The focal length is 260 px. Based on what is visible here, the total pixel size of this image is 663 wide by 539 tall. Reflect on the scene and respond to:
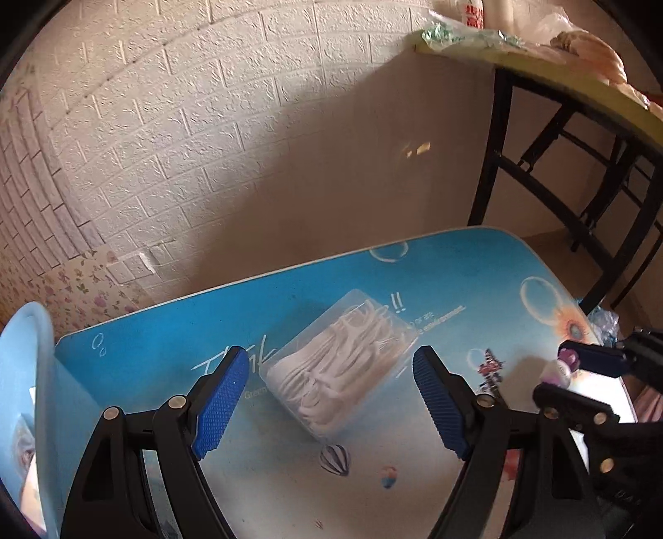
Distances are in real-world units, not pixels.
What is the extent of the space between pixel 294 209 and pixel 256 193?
0.345 feet

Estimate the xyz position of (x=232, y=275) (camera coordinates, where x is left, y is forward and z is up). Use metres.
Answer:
(0.298, 0.735, 0.019)

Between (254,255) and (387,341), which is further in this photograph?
(254,255)

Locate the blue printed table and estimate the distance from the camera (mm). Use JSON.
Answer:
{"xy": [477, 274], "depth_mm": 184}

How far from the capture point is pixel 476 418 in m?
0.065

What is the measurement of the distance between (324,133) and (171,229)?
455 millimetres

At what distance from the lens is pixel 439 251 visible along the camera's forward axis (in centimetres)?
20.6

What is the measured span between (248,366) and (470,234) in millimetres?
220

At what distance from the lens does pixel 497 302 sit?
0.536ft

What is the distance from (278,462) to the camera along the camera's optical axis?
111 millimetres

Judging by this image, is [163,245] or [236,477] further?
[163,245]

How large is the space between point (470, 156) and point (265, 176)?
1.800 feet

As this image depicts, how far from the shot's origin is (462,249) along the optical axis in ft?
0.671

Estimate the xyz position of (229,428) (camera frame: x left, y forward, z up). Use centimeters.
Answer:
(6.1, 12.5, -8.7)

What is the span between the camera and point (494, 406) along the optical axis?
0.215 ft

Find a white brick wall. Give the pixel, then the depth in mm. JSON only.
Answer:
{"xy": [248, 123], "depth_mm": 436}

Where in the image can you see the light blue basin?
(30, 373)

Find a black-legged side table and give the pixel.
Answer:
[560, 74]

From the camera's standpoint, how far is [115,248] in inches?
21.95

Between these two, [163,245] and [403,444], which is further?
[163,245]

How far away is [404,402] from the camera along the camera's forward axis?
128mm
